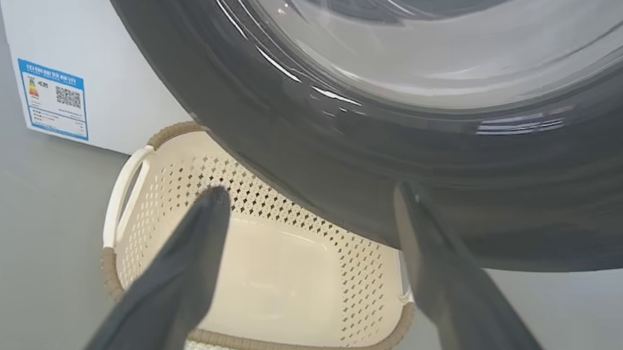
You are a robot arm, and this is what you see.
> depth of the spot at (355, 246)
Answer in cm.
I'd say 51.4 cm.
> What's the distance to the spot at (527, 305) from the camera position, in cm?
Depth: 60.9 cm.
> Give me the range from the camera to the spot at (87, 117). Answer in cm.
Estimated at 45.7 cm.
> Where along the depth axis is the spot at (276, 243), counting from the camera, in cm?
About 53.4 cm from the camera.
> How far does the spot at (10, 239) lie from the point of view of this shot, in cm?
Maybe 43.0 cm.
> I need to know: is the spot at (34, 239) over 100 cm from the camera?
no
